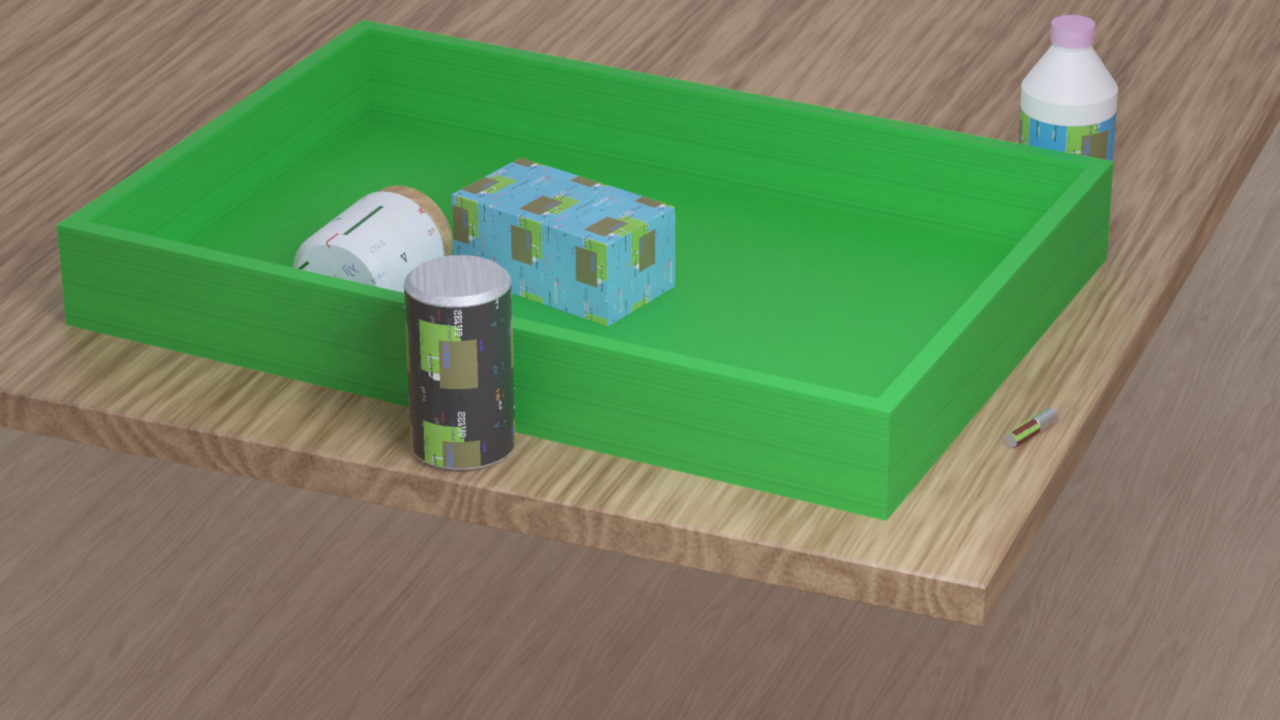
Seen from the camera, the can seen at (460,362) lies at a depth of 2.1 meters.
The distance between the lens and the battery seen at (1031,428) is 2.1 meters.
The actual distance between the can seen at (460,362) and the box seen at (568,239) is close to 0.2 meters.
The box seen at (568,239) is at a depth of 2.3 meters.
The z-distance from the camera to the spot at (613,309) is 2.3 meters.
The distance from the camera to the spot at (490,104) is 2.5 meters.
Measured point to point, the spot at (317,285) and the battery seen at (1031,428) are 0.5 meters apart.
